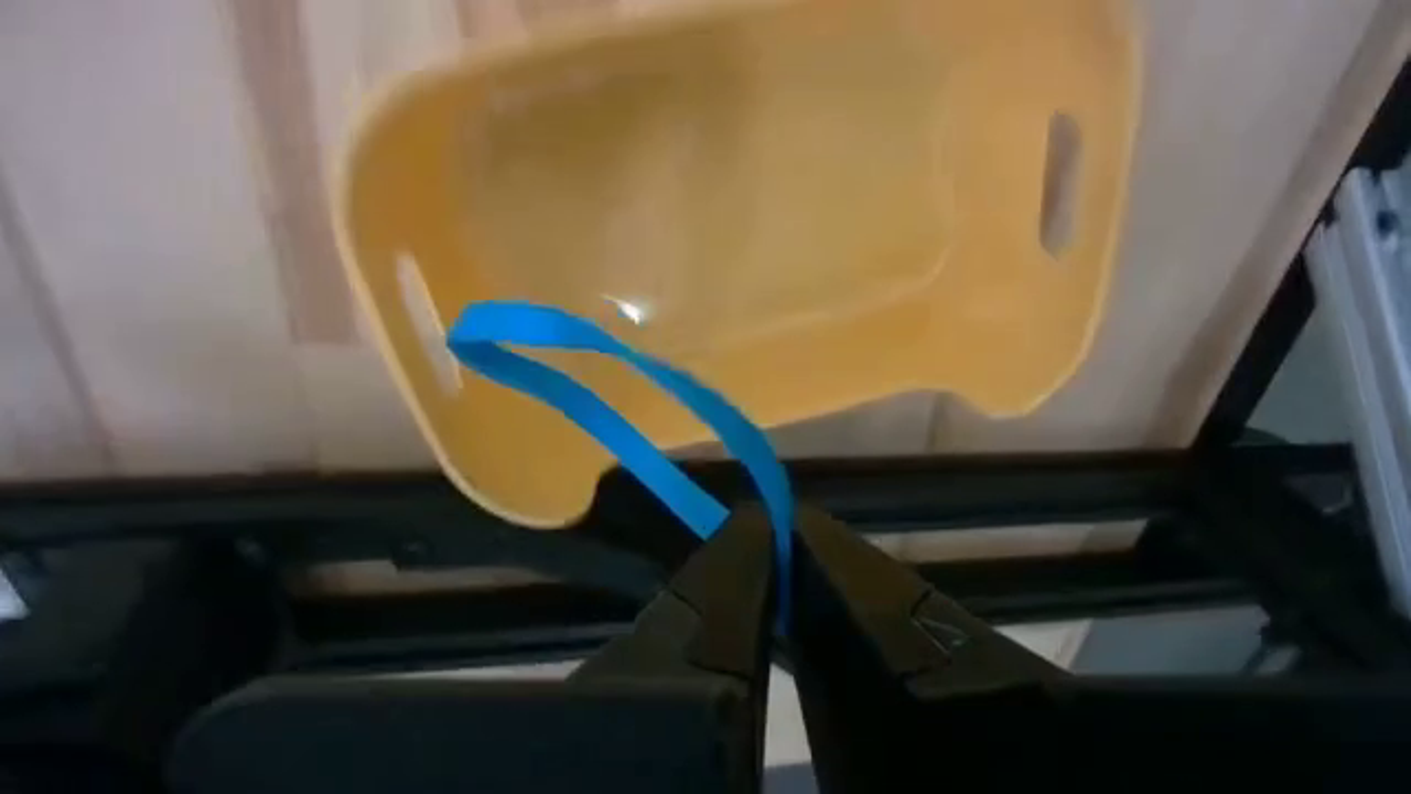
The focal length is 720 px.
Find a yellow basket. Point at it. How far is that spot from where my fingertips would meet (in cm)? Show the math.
Where the fingertips would meet: at (778, 528), depth ≈ 11.0 cm
Yellow basket: at (750, 243), depth ≈ 20.3 cm
Forward = object depth - fingertip depth = 20.3 - 11.0 = 9.3 cm
Right of the fingertips ≈ 0.1 cm
Down from the fingertips ≈ -6.5 cm
Distance = √(forward² + right² + down²) = √(9.3² + 0.1² + (-6.5)²) = 11.3 cm
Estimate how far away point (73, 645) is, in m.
0.163
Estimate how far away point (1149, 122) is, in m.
0.209
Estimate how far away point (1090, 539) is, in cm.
29.4
